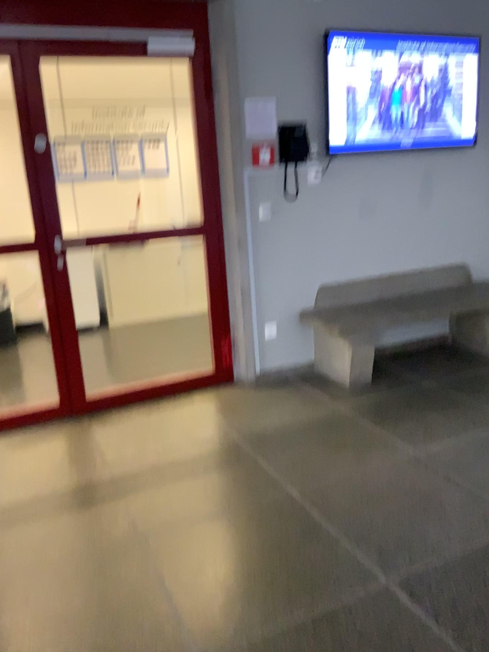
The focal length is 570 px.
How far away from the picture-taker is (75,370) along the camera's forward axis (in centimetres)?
352

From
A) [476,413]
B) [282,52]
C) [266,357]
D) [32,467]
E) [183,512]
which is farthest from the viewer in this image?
[266,357]

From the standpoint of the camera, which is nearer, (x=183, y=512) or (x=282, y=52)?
(x=183, y=512)

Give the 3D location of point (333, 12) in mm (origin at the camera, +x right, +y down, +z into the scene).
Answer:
(567, -1990, 3604)

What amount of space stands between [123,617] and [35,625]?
0.28m

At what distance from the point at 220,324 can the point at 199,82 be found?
4.99ft

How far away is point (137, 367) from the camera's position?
4334mm

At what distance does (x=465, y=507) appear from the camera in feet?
7.64

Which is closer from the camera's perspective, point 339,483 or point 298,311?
point 339,483

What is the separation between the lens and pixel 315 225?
3.88 meters

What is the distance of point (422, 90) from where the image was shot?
3.90 meters

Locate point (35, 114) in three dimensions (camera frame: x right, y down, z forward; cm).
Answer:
(-114, -115, 312)

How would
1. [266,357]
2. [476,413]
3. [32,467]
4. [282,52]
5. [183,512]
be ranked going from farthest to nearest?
[266,357] > [282,52] > [476,413] > [32,467] > [183,512]

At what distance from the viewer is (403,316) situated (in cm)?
373

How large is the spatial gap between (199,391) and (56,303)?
105cm

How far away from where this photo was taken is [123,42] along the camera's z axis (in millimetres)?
3188

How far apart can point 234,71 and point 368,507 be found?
2591 millimetres

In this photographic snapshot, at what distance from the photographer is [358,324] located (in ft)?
11.8

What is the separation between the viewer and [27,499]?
2.58 metres

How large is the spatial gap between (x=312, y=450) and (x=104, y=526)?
1.06 m

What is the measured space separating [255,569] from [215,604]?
0.21 metres

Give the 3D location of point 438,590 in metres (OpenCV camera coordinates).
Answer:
(0.64, 0.87, 1.90)
